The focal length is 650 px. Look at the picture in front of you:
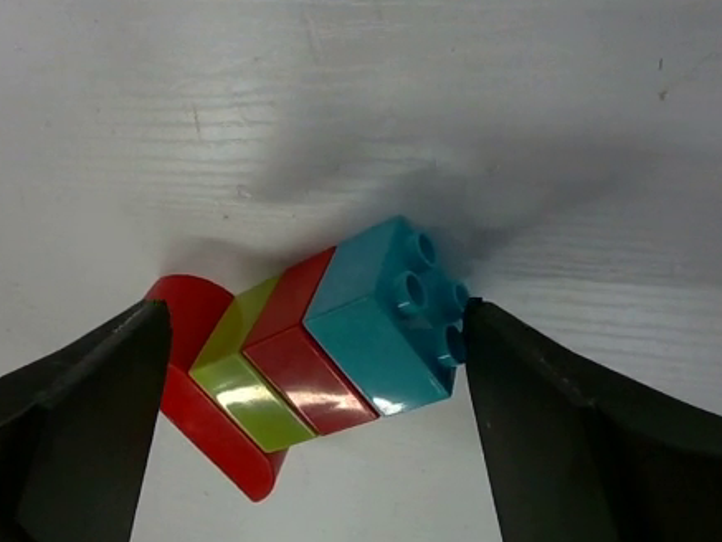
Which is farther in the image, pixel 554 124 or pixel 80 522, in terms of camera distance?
pixel 554 124

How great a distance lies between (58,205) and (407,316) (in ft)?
0.357

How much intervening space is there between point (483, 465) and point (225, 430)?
3.09 inches

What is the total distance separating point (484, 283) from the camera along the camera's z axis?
0.161 m

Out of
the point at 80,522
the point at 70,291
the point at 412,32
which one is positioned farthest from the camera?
the point at 70,291

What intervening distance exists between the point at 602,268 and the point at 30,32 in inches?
5.75

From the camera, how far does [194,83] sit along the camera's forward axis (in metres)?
0.146

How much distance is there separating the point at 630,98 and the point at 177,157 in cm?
10.4

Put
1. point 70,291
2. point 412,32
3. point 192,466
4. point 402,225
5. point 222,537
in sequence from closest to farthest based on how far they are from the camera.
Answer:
point 412,32, point 402,225, point 70,291, point 192,466, point 222,537

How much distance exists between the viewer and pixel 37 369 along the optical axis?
100mm

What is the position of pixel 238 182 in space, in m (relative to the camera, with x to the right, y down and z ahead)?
(-0.031, -0.022, 0.160)

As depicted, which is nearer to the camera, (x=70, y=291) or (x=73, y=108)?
(x=73, y=108)

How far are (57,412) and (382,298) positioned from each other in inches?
2.62

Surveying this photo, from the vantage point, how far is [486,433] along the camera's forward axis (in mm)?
135

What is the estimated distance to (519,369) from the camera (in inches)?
4.39

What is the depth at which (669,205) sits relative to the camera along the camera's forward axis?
138 mm

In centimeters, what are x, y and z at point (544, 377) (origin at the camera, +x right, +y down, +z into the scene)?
(2.7, 1.6, 10.0)

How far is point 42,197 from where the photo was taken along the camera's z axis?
18.0cm

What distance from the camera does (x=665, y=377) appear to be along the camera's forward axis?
0.165 metres

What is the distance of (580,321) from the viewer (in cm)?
16.1

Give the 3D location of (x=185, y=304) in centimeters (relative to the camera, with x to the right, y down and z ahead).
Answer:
(-4.7, 0.9, 17.4)

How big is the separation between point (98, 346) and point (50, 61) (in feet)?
0.269

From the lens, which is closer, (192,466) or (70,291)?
(70,291)
